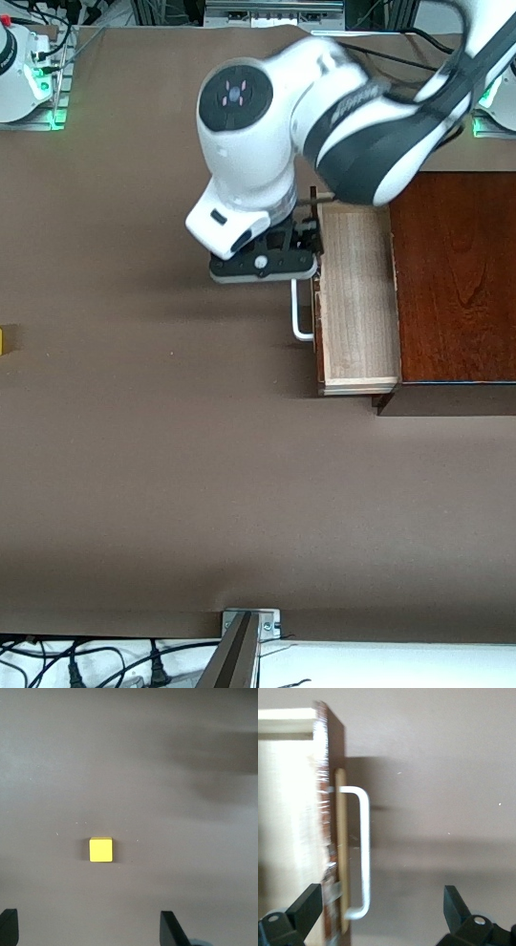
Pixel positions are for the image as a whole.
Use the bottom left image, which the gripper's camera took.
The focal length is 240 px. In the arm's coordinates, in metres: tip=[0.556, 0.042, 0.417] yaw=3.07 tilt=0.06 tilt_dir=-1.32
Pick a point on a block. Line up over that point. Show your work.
Block: at (101, 849)
Where the gripper would land: (104, 845)
Gap right in the image ~ -0.005 m
Gap up in the image ~ -0.010 m
Image right, in the arm's axes = (cos(yaw), sin(yaw)) = (cos(3.07), sin(3.07)) = (-0.997, 0.072)
Image up, in the arm's axes = (-sin(yaw), cos(yaw)) = (-0.072, -0.997)
Move = gap right * image right + gap up * image up = -0.005 * (-0.997, 0.072) + (-0.010) * (-0.072, -0.997) = (0.006, 0.010) m
Target = tip + move = (0.556, 0.042) + (0.006, 0.010) = (0.562, 0.052) m
Length of the move = sqrt(0.006**2 + 0.010**2) = 0.012 m
Already lined up (within 0.02 m)? 0.012 < 0.02, so yes
